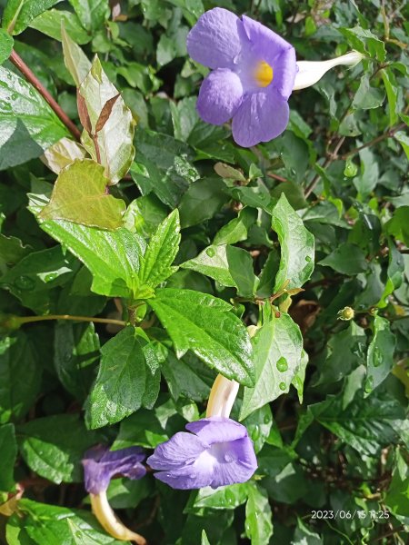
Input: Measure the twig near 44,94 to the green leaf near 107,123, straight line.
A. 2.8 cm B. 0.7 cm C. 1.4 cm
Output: A
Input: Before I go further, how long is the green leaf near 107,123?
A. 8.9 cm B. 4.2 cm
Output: B
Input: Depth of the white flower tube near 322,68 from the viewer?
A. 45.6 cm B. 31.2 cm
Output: B
